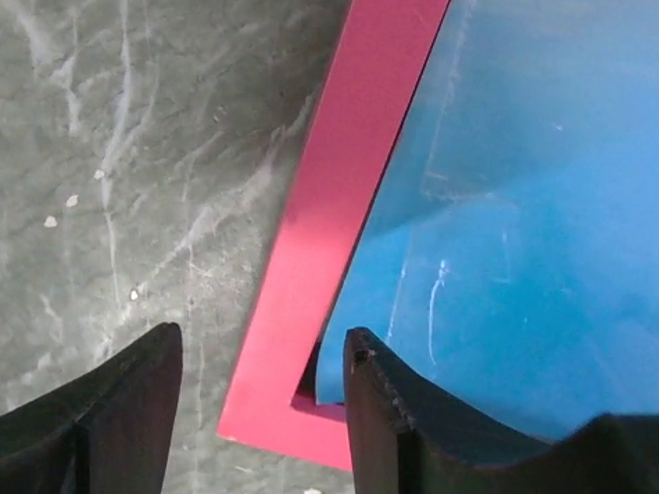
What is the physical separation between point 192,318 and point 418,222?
8.2cm

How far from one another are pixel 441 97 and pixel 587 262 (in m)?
0.072

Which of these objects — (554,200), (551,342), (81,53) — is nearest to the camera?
(81,53)

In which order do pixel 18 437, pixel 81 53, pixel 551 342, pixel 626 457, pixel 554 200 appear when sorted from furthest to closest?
pixel 551 342 > pixel 554 200 > pixel 81 53 > pixel 18 437 > pixel 626 457

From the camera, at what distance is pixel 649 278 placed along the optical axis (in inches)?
7.75

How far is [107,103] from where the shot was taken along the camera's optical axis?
169 mm

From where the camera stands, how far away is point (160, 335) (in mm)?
130

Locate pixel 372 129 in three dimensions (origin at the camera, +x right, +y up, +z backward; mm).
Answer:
(10, 29, -153)

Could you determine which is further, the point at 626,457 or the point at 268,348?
the point at 268,348

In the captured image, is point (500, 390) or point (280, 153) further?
point (500, 390)

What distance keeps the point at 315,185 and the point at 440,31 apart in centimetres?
5.1

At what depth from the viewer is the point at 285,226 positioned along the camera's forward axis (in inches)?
6.46

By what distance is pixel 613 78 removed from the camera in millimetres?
168

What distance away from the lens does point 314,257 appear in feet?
0.552

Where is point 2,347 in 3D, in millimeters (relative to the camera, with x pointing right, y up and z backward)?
(-117, -36, -205)

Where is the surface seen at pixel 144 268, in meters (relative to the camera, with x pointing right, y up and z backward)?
(-0.061, -0.007, -0.193)

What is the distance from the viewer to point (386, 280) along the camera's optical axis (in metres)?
0.194

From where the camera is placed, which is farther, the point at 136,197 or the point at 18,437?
the point at 136,197

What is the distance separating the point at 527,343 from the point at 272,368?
0.288 ft

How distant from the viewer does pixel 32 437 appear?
7.5 cm

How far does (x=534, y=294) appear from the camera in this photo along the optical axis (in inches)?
7.85

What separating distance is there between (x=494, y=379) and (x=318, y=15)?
0.135m

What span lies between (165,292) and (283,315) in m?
0.047
